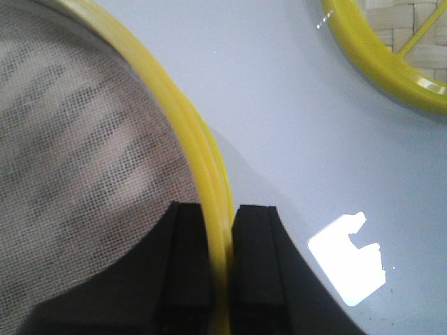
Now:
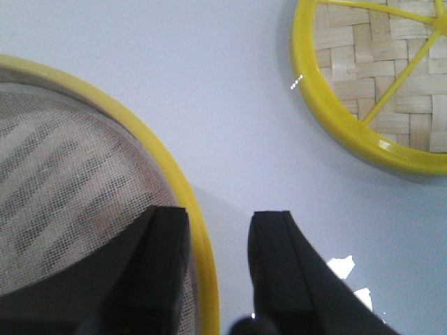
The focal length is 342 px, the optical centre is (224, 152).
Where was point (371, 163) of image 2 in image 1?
[403, 103]
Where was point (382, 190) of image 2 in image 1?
[412, 133]
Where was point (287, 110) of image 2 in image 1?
[311, 43]
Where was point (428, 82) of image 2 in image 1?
out of view
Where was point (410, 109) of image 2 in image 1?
out of view
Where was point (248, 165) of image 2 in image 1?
[267, 103]
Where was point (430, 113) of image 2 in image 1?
out of view
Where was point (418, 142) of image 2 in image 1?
out of view
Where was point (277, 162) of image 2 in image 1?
[299, 101]
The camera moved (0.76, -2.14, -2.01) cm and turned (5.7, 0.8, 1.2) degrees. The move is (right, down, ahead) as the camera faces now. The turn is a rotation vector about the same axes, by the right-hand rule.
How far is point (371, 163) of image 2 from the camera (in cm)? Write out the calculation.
In image 1: (403, 103)
Lens distortion: small
Without the rotation = (403, 103) rotated by (-5.7, -0.8, -1.2) degrees = (395, 134)
Disparity in y = 134 - 163 = -29 px
Pixels from centre = 134 - 152 = -18 px
Depth = (focal length * move down - pixels from centre * move ahead) / disparity = (342 * (-2.14) - (-18) * (-2.01)) / (-29) = (-731.88 - 36.18) / (-29) = -768.06 / (-29) = 26.5 cm
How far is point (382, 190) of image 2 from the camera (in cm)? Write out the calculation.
In image 1: (412, 133)
Lens distortion: small
Without the rotation = (412, 133) rotated by (-5.7, -0.8, -1.2) degrees = (406, 163)
Disparity in y = 163 - 190 = -27 px
Pixels from centre = 163 - 152 = 11 px
Depth = (focal length * move down - pixels from centre * move ahead) / disparity = (342 * (-2.14) - 11 * (-2.01)) / (-27) = (-731.88 - (-22.11)) / (-27) = -709.77 / (-27) = 26.3 cm
